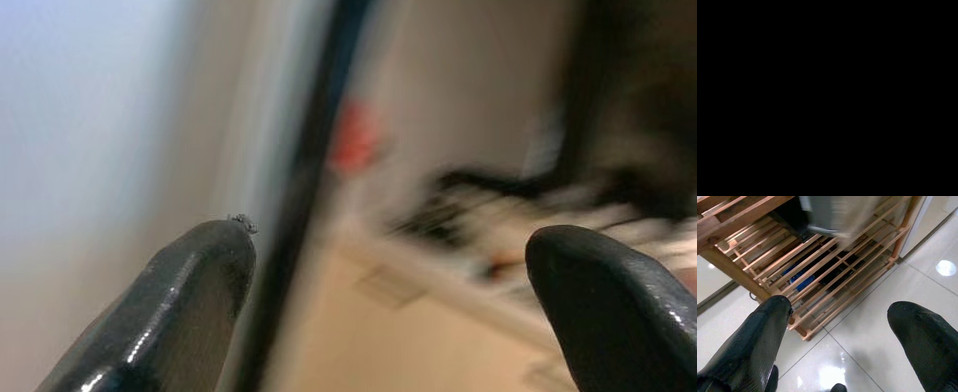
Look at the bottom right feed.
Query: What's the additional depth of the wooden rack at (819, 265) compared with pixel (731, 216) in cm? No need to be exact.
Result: 20 centimeters
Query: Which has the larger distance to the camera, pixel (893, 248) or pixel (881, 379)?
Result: pixel (893, 248)
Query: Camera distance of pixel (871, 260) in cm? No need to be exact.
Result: 62 centimeters
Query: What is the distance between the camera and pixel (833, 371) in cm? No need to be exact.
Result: 66 centimeters
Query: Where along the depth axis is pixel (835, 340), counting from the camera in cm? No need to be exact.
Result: 71 centimeters
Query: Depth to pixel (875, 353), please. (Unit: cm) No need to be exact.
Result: 67 centimeters
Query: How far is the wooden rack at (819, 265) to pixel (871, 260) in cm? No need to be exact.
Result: 28 centimeters
